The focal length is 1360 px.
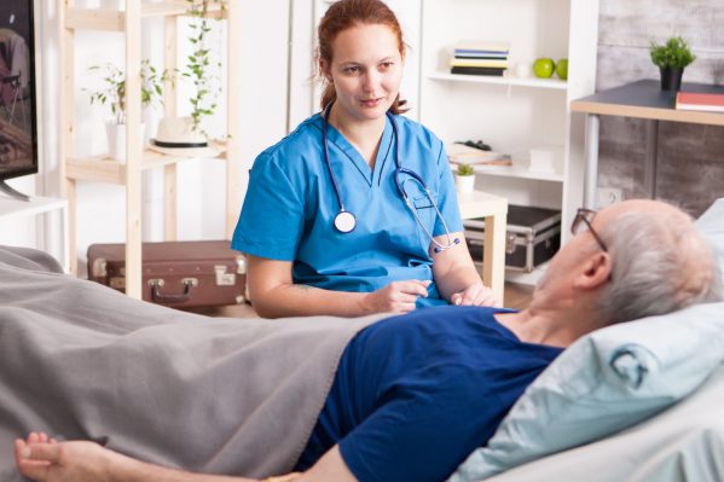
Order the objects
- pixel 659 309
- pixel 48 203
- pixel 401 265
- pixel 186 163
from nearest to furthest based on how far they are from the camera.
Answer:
pixel 659 309
pixel 401 265
pixel 48 203
pixel 186 163

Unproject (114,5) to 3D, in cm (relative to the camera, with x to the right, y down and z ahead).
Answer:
(-80, -76, 439)

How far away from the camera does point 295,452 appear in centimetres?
180

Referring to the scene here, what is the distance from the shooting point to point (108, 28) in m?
4.02

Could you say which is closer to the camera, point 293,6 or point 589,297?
point 589,297

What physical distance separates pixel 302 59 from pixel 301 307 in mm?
2940

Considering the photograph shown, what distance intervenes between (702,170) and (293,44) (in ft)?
5.31

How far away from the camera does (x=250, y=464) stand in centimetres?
181

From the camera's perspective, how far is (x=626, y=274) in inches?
68.4

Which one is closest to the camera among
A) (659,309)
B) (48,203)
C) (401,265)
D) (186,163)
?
(659,309)

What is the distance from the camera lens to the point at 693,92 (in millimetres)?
4716

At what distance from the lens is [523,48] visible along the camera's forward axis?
5.20 metres

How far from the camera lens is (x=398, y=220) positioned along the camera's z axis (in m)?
2.56

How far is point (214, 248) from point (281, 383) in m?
2.65

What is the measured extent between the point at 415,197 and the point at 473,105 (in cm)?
282

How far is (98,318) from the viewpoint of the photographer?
7.16 feet

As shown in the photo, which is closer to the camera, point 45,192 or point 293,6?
point 45,192

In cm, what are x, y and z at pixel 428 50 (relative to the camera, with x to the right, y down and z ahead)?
(25, -73, 517)

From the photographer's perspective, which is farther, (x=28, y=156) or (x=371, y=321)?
(x=28, y=156)

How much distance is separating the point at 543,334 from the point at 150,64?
3.05 metres

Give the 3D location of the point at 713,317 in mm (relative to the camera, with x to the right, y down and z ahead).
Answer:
(433, 94, 1680)

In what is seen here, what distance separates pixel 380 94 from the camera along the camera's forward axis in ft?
8.17

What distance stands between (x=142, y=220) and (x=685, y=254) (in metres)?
3.25
